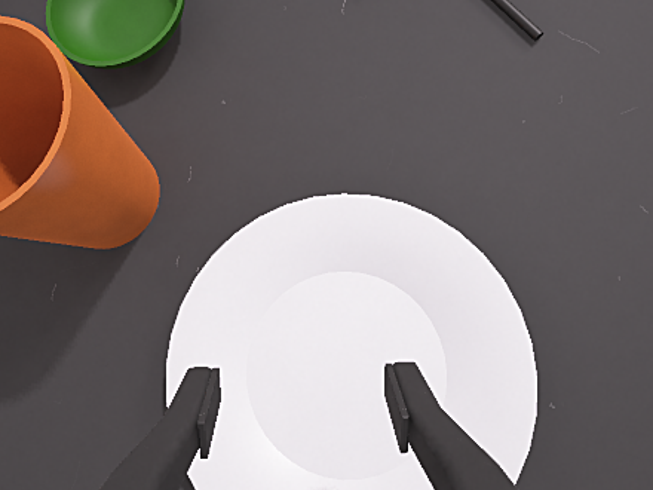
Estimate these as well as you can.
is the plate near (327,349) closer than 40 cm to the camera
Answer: Yes
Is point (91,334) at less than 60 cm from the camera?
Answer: Yes
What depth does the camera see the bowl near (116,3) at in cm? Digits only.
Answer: 32.7
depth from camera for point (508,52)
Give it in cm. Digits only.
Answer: 29.1
